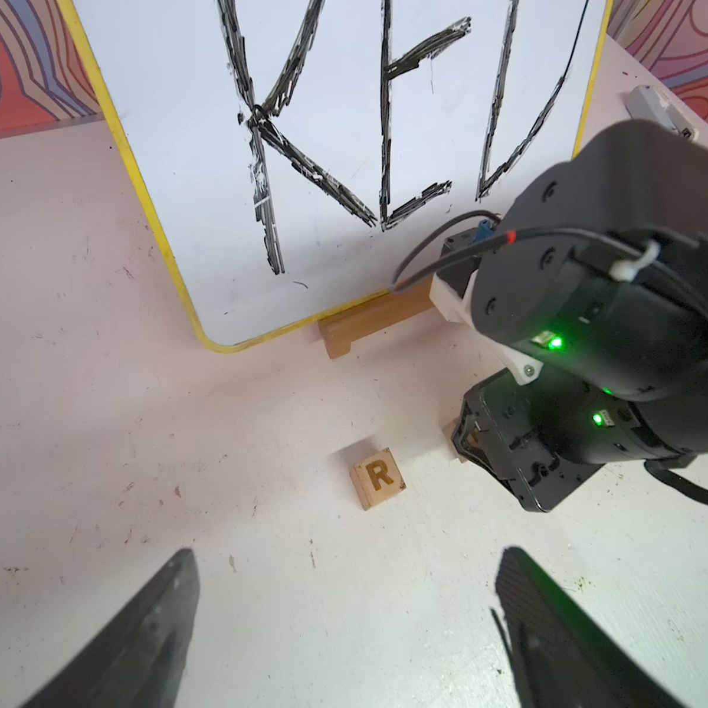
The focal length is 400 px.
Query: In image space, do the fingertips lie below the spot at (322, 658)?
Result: no
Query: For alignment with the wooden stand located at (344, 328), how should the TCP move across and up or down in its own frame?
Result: left: 0.1 inches, down: 1.7 inches
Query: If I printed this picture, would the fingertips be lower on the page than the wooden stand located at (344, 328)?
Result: yes
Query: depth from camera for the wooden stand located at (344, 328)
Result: approximately 12.6 inches
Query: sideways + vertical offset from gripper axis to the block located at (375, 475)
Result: right: 0.8 inches, down: 4.8 inches
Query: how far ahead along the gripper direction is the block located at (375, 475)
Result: approximately 6.3 inches
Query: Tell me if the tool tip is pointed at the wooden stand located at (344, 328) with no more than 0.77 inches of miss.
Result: no
